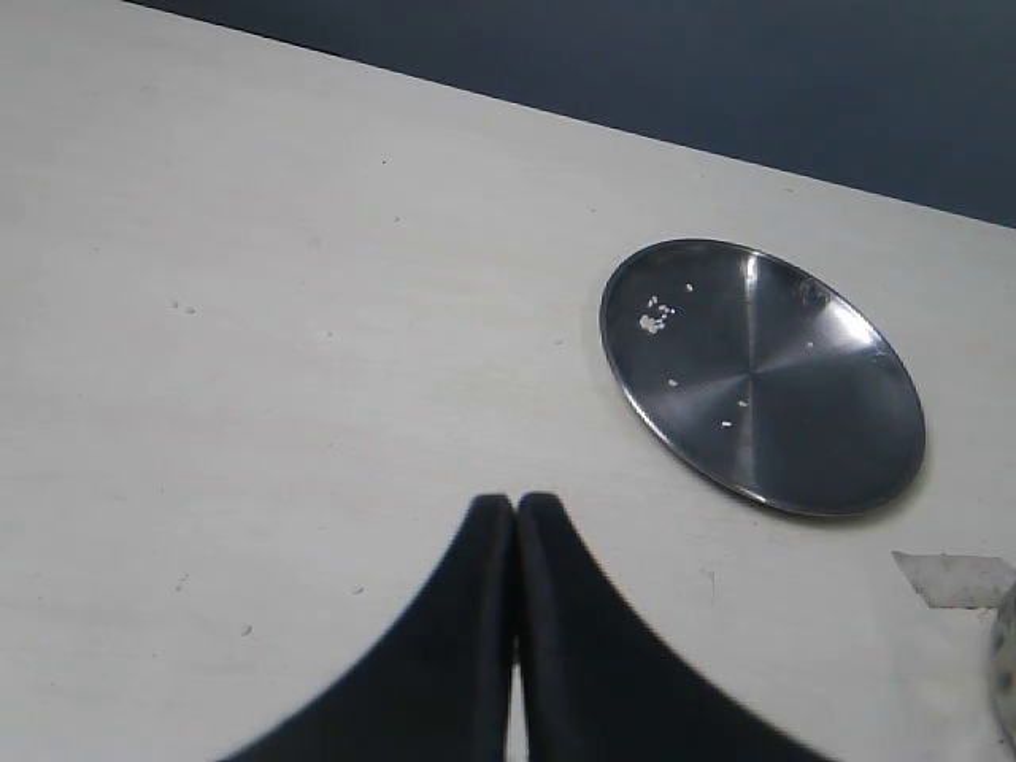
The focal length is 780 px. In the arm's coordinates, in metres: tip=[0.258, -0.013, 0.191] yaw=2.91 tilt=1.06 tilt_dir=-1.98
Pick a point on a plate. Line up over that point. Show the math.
Plate: at (762, 377)
Where the gripper would land: below the image
Error right in the image: about 0.218 m
Error up in the image: about 0.221 m
Image right, in the arm's axes = (cos(yaw), sin(yaw)) = (cos(2.91), sin(2.91)) = (-0.973, 0.230)
Image up, in the arm's axes = (-sin(yaw), cos(yaw)) = (-0.230, -0.973)
Move = error right * image right + error up * image up = 0.218 * (-0.973, 0.230) + 0.221 * (-0.230, -0.973) = (-0.263, -0.165) m
Target = tip + move = (0.258, -0.013) + (-0.263, -0.165) = (-0.005, -0.178) m
Length of the move = sqrt((-0.263)^2 + (-0.165)^2) = 0.310 m
Lined up already (within 0.02 m)? 0.310 >= 0.02, so no
